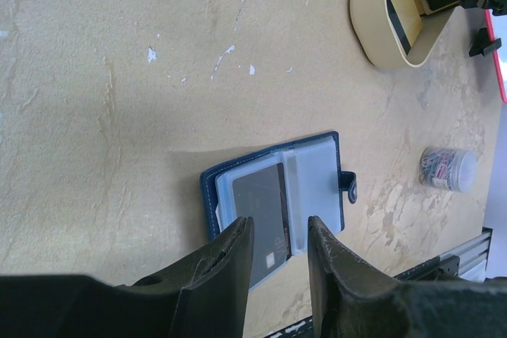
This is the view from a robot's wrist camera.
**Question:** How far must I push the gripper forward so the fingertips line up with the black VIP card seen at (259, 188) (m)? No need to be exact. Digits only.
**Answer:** 0.06

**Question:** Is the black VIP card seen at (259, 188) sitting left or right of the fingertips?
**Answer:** left

